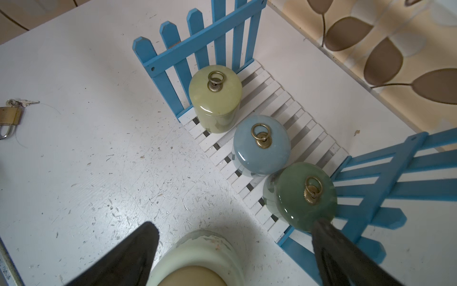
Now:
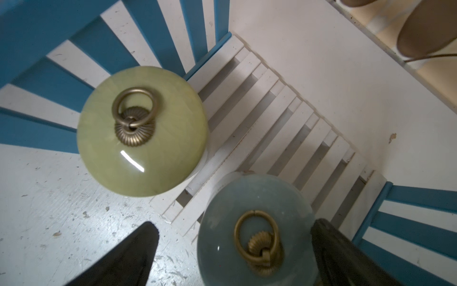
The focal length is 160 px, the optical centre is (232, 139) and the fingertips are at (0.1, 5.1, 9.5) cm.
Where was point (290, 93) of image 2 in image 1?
[287, 95]
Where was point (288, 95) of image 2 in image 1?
[286, 96]
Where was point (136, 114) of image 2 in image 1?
[216, 80]
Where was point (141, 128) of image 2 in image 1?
[218, 85]
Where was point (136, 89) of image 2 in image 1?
[217, 72]
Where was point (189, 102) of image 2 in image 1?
[236, 81]
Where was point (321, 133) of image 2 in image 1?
[305, 120]
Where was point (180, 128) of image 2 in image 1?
[232, 89]
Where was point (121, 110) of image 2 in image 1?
[211, 78]
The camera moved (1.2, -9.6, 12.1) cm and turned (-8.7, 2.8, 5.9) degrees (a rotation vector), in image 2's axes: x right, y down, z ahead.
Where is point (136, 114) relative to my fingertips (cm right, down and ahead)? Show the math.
In image 1: (216, 80)
Lens distortion: small
Without the rotation = (216, 80) rotated by (8.7, -2.8, -5.9) degrees = (199, 53)
Parallax in x = 199 - 136 = 63 px
Pixels from centre = 199 - 232 = -33 px
Depth = (focal length × move right - pixels from centre × move ahead) / parallax = (160 × 1.2 - (-33) × 12.1) / 63 = (192 - (-399.3)) / 63 = 591.3 / 63 = 9.4 cm
Right of the camera = (x - centre x) × depth / focal length = (136 - 232) × 9.4 / 160 = -5.6 cm
Down from the camera = (y - centre y) × depth / focal length = (114 - 139) × 9.4 / 160 = -1.5 cm
From the fingertips = (right, down, depth) - fingertips = (-5.6, -1.5, 9.4) - (0.1, 5.1, 9.5) = (-5.7, -6.6, -0.1) cm
Between the fingers? no
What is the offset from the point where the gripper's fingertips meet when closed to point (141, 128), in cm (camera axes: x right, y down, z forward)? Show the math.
In image 1: (218, 85)
Lens distortion: small, but non-square pixels can throw off triangulation
Depth ≈ 9.1 cm
Right of the camera = (x - centre x) × depth / focal length = (141 - 232) × 9.1 / 160 = -5.2 cm
Down from the camera = (y - centre y) × depth / focal length = (128 - 139) × 9.1 / 160 = -0.6 cm
From the fingertips = (right, down, depth) - fingertips = (-5.2, -0.6, 9.1) - (0.1, 5.1, 9.5) = (-5.3, -5.7, -0.4) cm
Between the fingers? no
